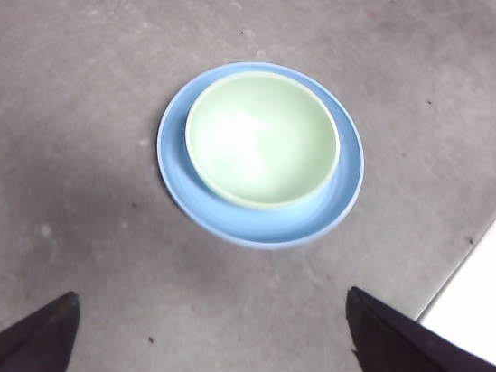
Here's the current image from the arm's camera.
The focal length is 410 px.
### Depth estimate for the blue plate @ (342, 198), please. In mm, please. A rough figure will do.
390

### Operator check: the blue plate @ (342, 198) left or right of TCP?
right

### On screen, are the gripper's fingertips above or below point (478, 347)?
above

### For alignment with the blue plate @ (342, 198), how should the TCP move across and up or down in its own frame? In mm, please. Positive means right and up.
[121, -61]

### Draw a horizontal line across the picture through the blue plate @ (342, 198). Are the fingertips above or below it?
below

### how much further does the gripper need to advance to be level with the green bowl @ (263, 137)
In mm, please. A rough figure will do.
314

